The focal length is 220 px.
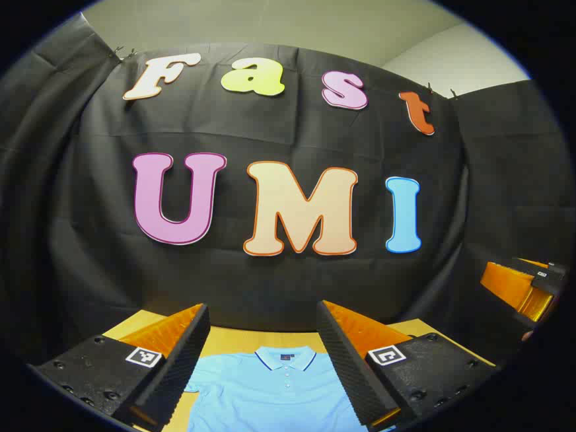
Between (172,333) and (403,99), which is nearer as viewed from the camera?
(172,333)

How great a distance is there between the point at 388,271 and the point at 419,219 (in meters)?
0.230

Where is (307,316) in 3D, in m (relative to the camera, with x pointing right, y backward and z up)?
(0.069, -0.593, -0.357)

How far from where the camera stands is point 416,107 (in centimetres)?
71.2

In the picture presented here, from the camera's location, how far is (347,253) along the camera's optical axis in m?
0.598

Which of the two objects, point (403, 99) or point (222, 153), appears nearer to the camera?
point (222, 153)

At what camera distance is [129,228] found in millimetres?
522

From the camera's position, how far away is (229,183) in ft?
1.907

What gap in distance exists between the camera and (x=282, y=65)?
2.243 ft

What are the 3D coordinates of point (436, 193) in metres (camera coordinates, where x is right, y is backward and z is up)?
(0.577, -0.665, 0.093)

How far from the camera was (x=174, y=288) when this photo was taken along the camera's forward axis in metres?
0.538

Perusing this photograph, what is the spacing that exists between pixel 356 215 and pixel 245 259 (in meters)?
0.357

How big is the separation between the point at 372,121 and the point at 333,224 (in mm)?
477

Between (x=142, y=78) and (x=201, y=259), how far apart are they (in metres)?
0.970

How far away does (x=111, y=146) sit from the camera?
0.534m

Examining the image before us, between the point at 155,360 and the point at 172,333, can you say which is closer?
the point at 155,360

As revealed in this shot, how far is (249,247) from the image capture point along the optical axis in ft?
1.862
